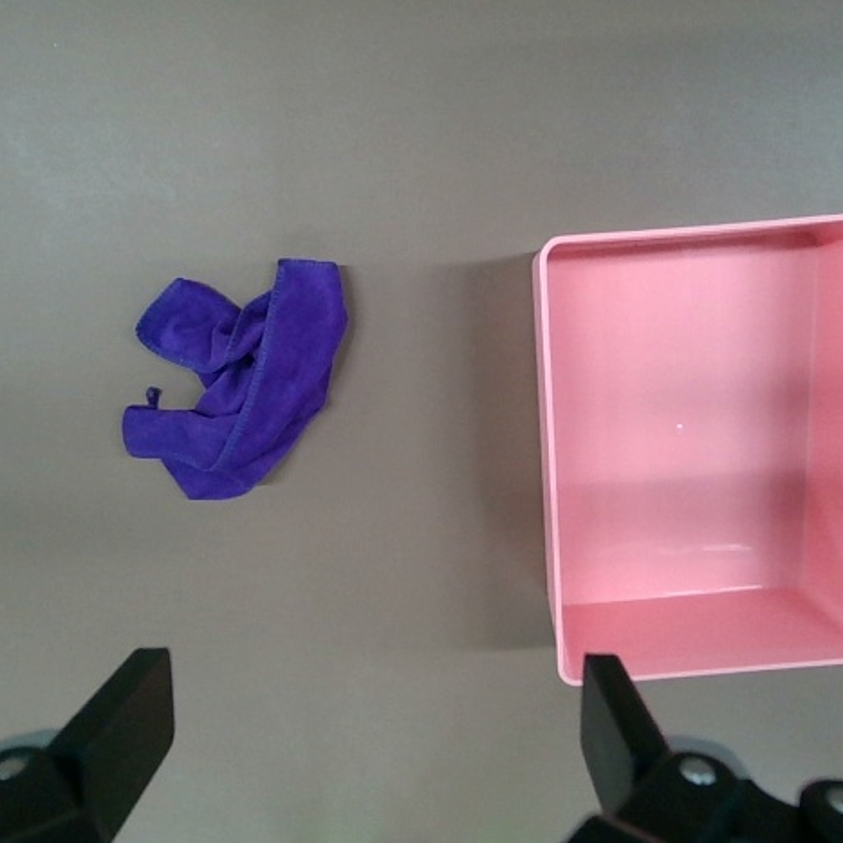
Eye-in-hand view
How far should the fingers shift up or down, in the wrist frame, to be in line with the purple cloth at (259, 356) (cm)?

up 6.0 centimetres

Approach-axis distance from fingertips to the purple cloth, please. (in cm)

36.1 centimetres

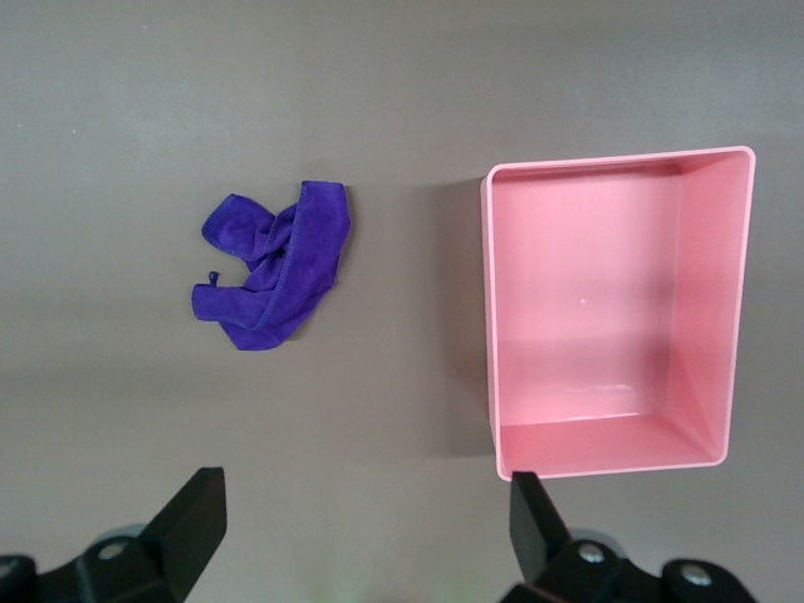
How far should the fingers shift up or down, in the wrist frame, to be in line with the purple cloth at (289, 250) (cm)?

up 7.4 centimetres

Approach-axis distance from fingertips to the purple cloth, please. (in cm)

35.5 centimetres

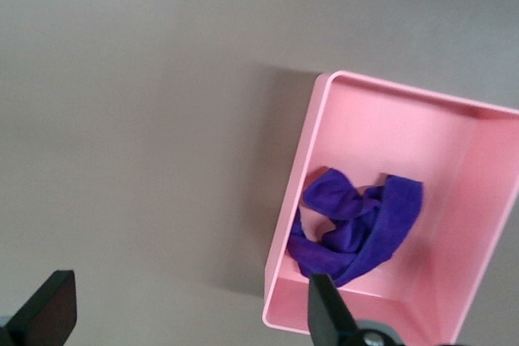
How far should the fingers shift up or down, in the wrist frame, to be in line with the pink bin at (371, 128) (cm)?

up 3.0 centimetres

Approach-axis distance from fingertips to the pink bin, please. (in cm)

36.7 centimetres

